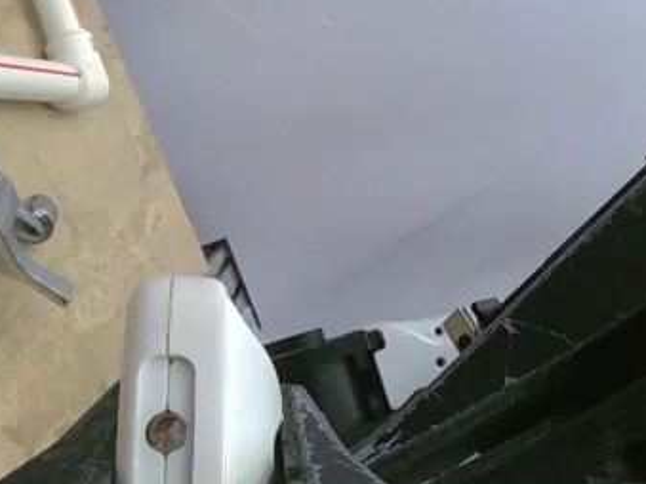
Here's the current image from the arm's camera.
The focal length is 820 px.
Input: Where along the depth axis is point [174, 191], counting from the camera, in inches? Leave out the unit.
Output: 27.9
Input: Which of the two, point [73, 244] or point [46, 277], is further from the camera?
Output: point [73, 244]
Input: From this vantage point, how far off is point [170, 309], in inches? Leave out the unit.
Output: 4.2
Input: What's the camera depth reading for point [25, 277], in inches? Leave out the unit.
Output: 14.8
